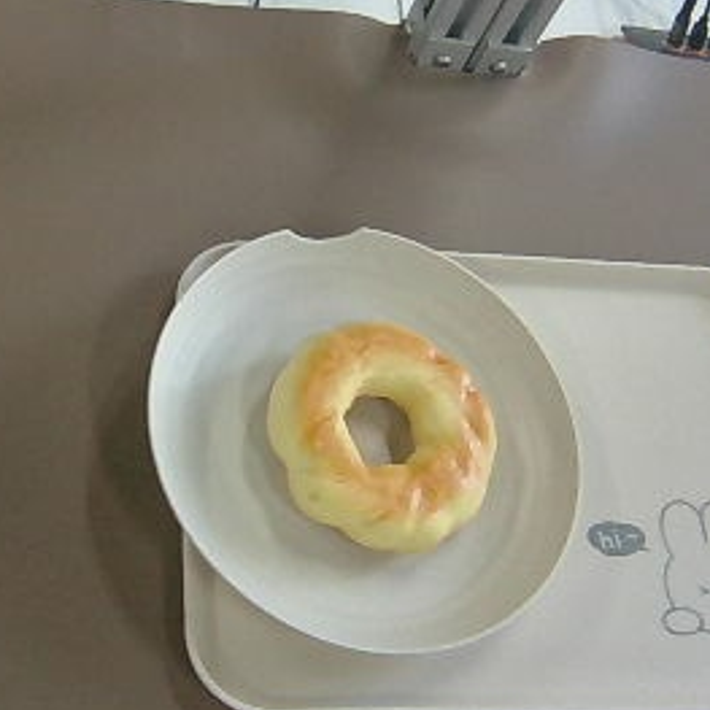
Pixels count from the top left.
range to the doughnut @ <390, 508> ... 20.7in
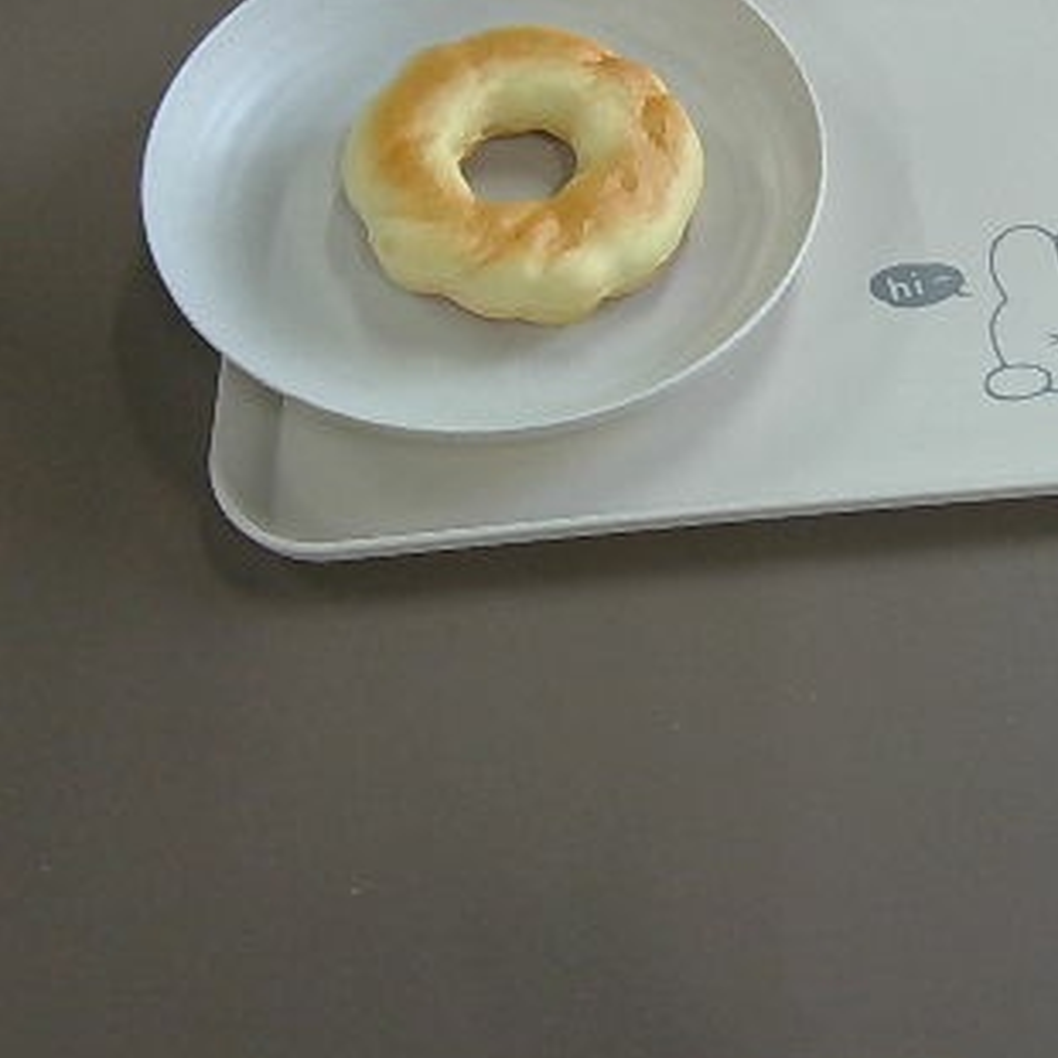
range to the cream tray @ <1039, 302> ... 18.6in
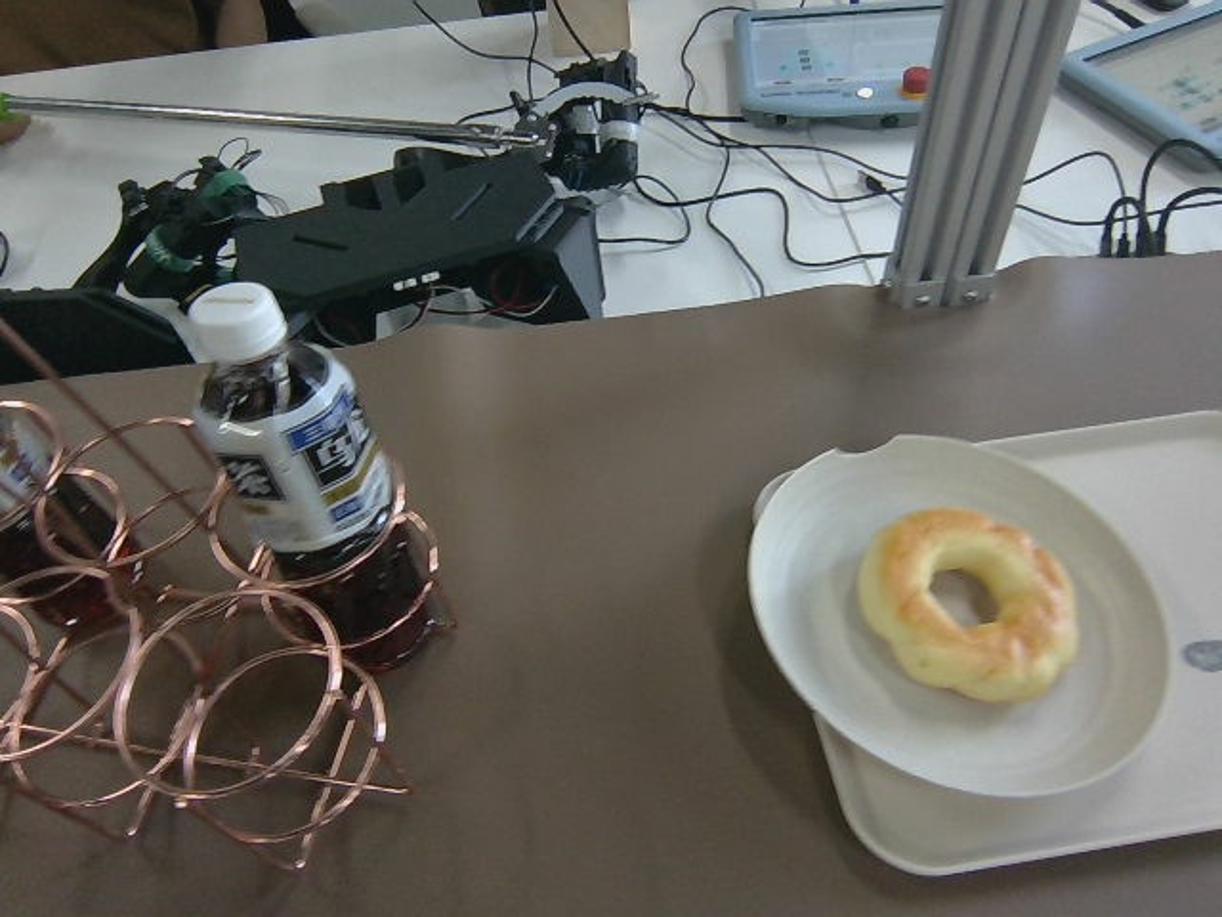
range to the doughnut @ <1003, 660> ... 16.5in
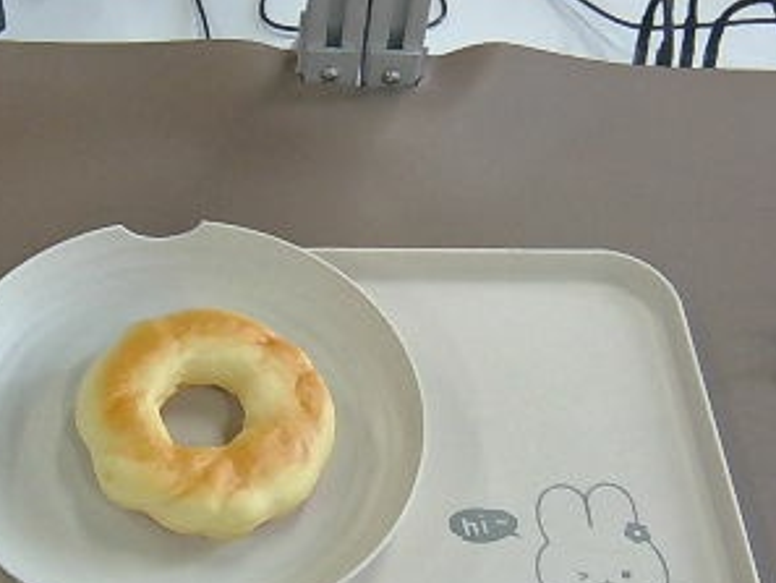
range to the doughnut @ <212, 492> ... 18.4in
